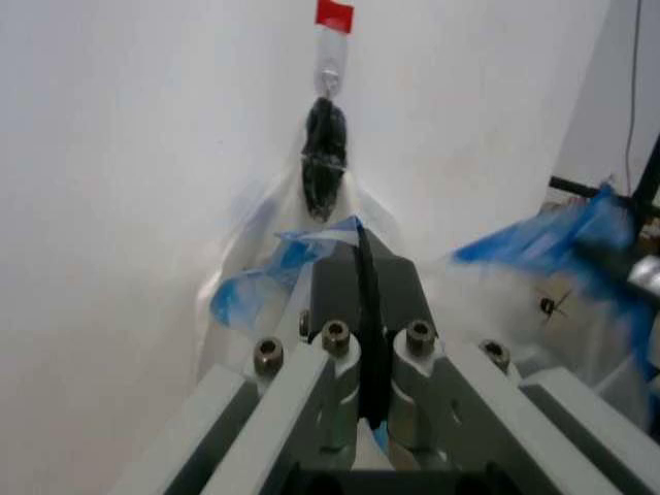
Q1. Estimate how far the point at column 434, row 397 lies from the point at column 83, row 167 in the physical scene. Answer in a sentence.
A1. Going straight from the point at column 83, row 167 to the point at column 434, row 397 covers 41 centimeters.

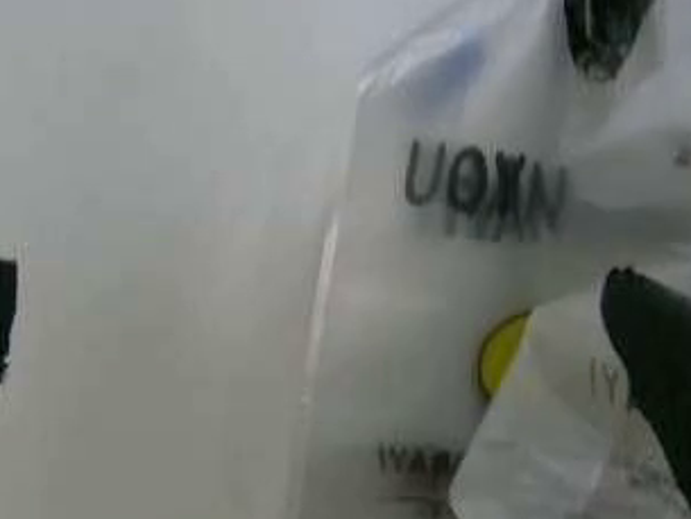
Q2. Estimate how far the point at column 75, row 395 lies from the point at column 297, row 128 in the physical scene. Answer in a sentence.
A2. Going straight from the point at column 297, row 128 to the point at column 75, row 395 covers 21 centimeters.

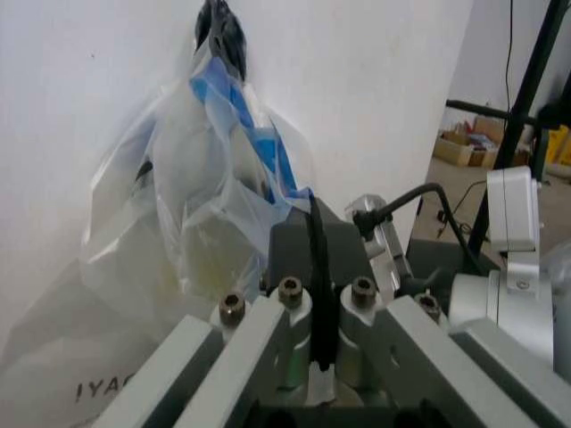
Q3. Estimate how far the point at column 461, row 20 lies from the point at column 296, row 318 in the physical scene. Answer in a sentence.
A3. Going straight from the point at column 296, row 318 to the point at column 461, row 20 covers 66 centimeters.

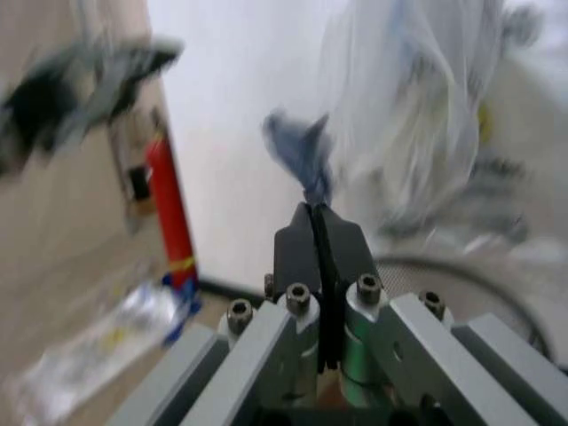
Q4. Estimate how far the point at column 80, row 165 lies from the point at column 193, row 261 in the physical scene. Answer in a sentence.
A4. Going straight from the point at column 193, row 261 to the point at column 80, row 165 covers 126 centimeters.

